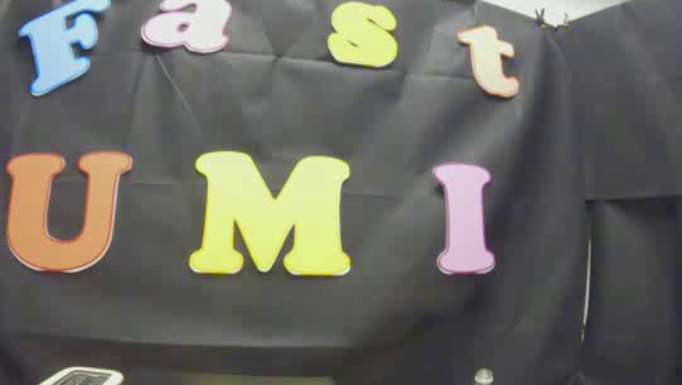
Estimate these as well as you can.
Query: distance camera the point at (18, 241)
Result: 724 mm
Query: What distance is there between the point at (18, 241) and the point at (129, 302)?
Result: 326 mm
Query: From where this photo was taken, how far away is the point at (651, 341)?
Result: 766 mm
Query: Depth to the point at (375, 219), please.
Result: 957 mm
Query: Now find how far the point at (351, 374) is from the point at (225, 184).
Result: 559 mm
